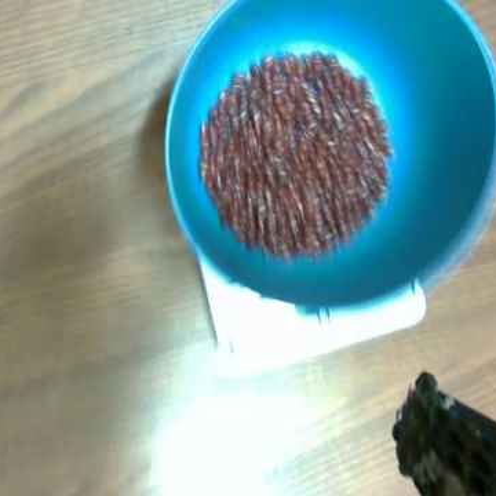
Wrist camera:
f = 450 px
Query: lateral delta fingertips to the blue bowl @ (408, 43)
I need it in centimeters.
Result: For the blue bowl @ (408, 43): 11.4 centimeters right.
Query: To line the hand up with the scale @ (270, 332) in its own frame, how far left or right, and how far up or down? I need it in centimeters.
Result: Go 5.2 centimeters right and 12.0 centimeters down.
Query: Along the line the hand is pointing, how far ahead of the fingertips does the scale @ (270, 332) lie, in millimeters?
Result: Something like 188 millimeters.
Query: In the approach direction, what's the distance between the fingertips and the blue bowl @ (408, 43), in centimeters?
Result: 19.4 centimeters ahead.
